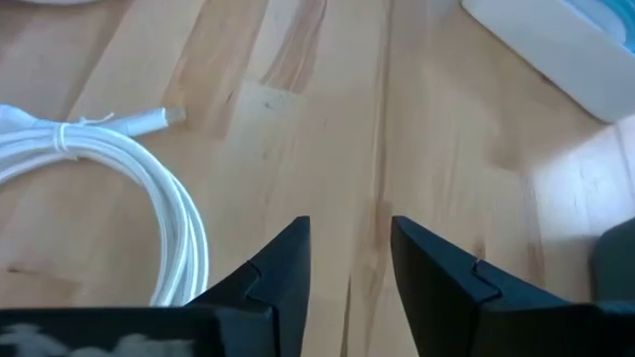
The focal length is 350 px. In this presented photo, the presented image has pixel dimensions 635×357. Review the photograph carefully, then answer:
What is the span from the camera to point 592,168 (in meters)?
0.269

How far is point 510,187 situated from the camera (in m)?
0.245

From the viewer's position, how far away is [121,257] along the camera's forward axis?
0.176 meters

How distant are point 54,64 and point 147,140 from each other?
0.075 m

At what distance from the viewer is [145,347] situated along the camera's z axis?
0.118 feet

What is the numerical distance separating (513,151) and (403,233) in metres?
0.203

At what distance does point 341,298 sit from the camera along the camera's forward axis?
19.1 centimetres

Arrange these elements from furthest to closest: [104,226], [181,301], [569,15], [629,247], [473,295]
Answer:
1. [569,15]
2. [629,247]
3. [104,226]
4. [181,301]
5. [473,295]

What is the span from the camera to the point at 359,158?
228 mm

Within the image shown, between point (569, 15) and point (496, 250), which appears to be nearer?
point (496, 250)

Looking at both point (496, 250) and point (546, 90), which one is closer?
point (496, 250)

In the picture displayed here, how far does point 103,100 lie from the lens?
20.7 centimetres

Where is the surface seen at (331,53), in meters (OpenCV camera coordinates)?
(0.011, -0.093, 0.258)

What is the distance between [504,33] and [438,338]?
30.8cm

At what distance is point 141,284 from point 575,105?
352mm

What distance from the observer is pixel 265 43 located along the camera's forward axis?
0.249m

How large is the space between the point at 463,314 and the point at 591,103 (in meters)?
0.316

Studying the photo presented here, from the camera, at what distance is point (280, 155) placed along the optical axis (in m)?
0.217

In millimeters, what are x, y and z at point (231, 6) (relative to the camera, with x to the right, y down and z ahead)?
(-63, -126, 255)

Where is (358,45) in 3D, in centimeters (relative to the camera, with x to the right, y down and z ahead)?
(3.2, -10.2, 26.7)

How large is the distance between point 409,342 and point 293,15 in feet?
0.777

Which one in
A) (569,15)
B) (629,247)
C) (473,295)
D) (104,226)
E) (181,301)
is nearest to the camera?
(473,295)

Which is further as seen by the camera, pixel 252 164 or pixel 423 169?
pixel 423 169
